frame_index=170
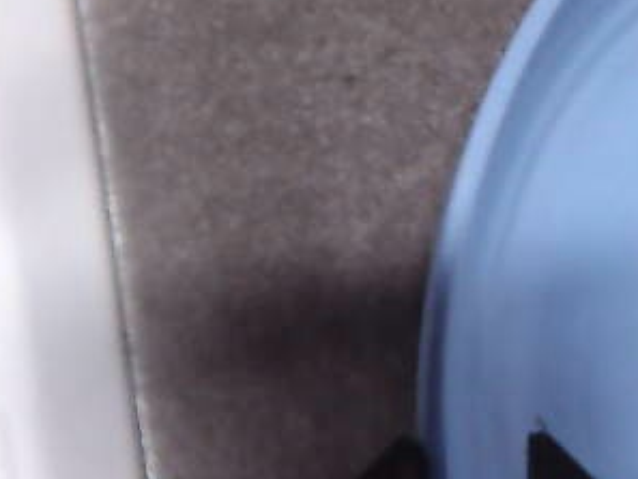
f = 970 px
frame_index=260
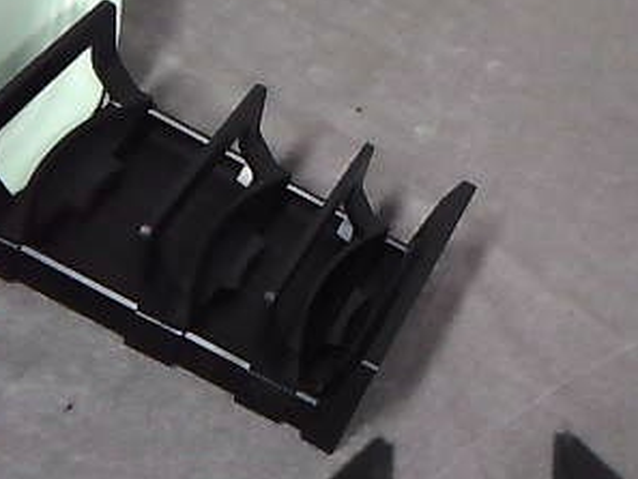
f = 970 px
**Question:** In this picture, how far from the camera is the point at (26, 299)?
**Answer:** About 46 centimeters

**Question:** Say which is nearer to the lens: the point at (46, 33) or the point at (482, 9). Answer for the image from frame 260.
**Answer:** The point at (46, 33)

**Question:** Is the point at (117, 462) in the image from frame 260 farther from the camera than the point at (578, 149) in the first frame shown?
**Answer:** Yes

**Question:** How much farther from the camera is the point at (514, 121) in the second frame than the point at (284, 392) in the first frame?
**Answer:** 45 centimeters

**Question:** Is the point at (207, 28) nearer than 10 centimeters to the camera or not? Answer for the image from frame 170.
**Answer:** No

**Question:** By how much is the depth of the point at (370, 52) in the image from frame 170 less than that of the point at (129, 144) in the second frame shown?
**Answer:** 35 centimeters

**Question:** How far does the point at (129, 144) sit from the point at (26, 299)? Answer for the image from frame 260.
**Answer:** About 10 centimeters

